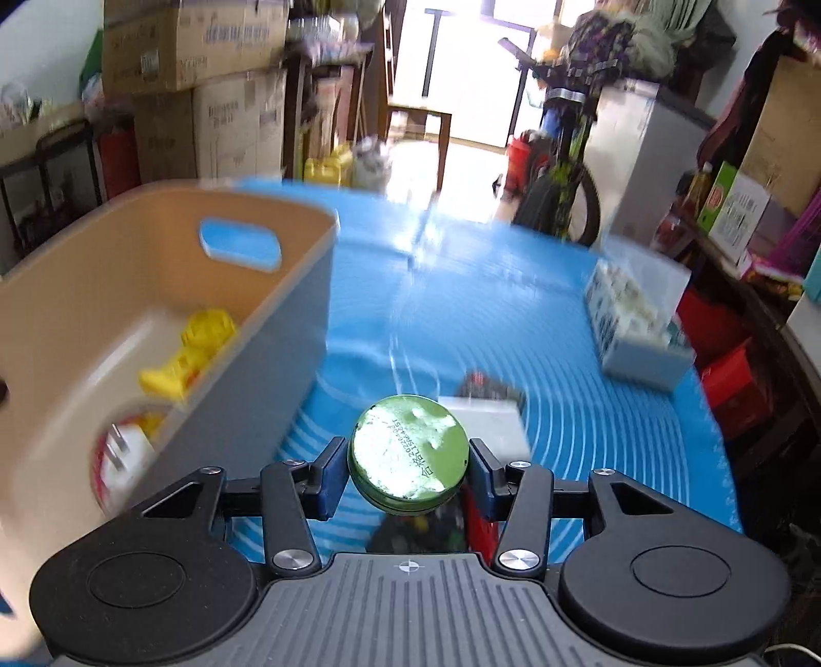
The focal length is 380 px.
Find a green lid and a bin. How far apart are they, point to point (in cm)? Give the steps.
Green lid: pixel (408, 452), depth ≈ 11.9 cm
Bin: pixel (168, 246), depth ≈ 26.9 cm
Gap across the image ≈ 24.0 cm
Depth gap = 26.9 − 11.9 = 15.0 cm
Straight-line distance = √(gap across the image² + depth gap²) = √(24.0² + 15.0²) = 28.3 cm
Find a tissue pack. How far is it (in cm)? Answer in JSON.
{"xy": [637, 317], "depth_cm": 30.8}
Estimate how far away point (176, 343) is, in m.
0.277
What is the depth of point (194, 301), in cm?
29.8
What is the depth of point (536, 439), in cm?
26.6
